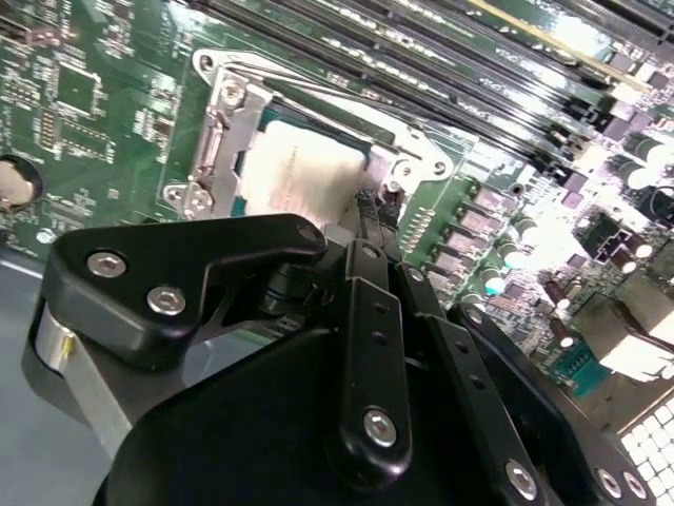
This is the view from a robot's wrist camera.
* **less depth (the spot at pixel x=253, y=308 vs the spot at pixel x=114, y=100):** the spot at pixel x=253, y=308
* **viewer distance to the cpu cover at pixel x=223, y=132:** 0.155 meters
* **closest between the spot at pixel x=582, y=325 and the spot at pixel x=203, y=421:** the spot at pixel x=203, y=421
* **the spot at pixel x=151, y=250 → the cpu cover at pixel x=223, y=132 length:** 0.088 meters
